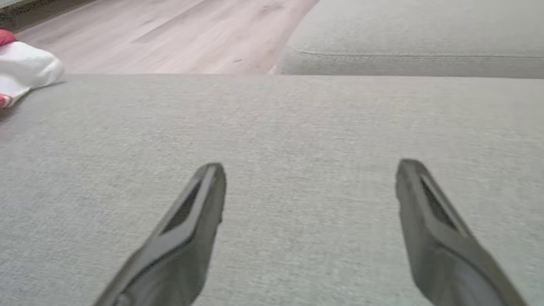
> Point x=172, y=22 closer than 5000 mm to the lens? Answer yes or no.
yes
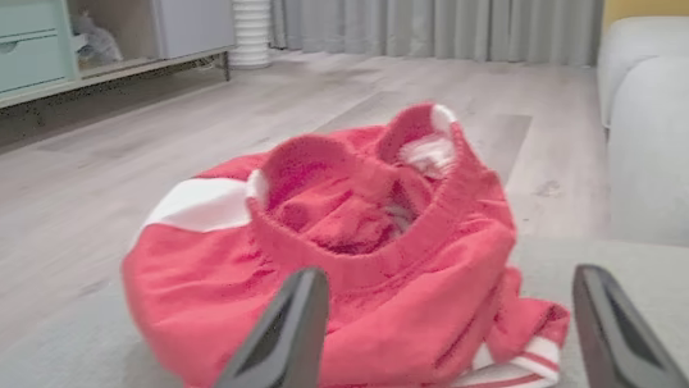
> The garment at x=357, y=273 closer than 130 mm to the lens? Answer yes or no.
no
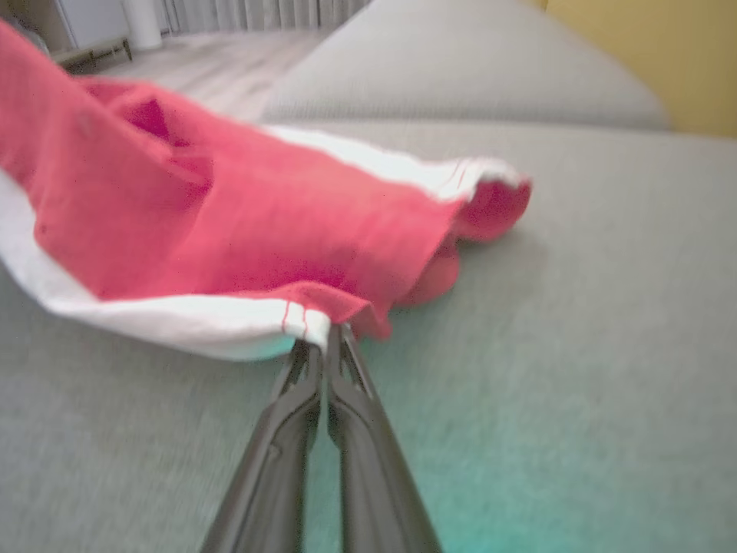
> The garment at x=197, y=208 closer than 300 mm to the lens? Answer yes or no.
yes
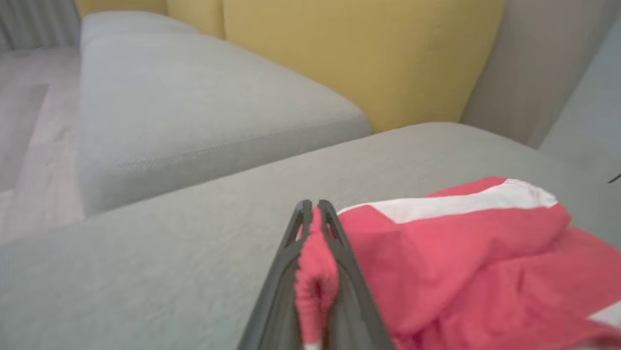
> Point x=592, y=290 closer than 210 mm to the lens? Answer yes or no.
yes
